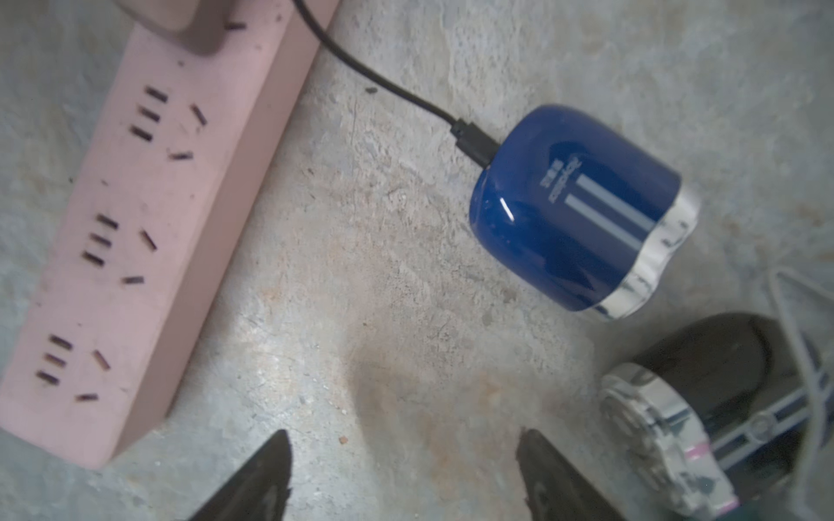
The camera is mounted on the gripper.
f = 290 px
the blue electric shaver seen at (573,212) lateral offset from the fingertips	Right 5.4 cm
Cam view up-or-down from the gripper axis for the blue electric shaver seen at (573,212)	Up
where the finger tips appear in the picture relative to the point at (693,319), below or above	Below
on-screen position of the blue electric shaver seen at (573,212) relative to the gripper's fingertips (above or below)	Above
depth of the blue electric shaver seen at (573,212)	9.5 cm
